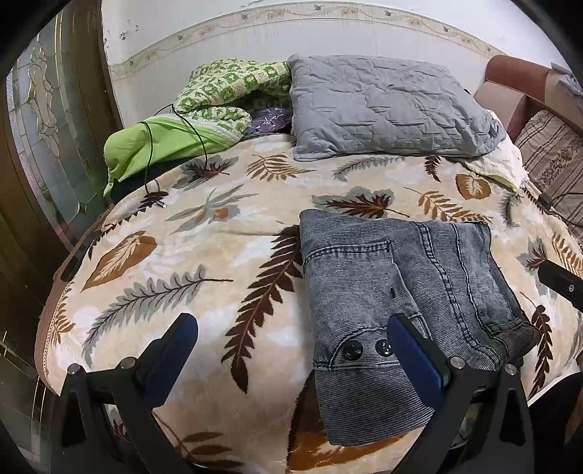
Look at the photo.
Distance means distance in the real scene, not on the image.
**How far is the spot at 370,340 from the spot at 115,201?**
The distance is about 65.7 cm.

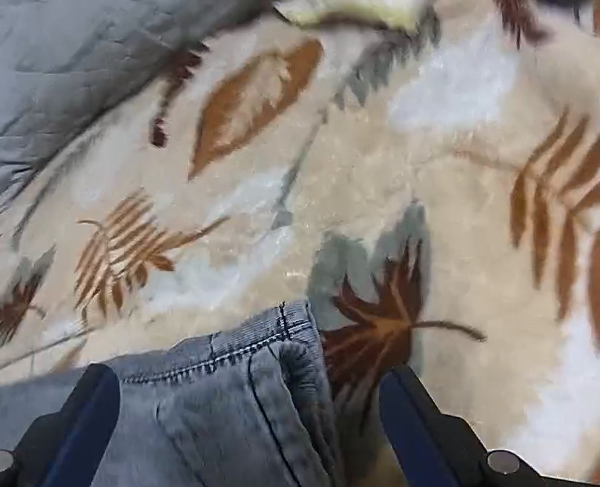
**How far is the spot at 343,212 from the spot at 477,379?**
The distance is about 12.9 cm.

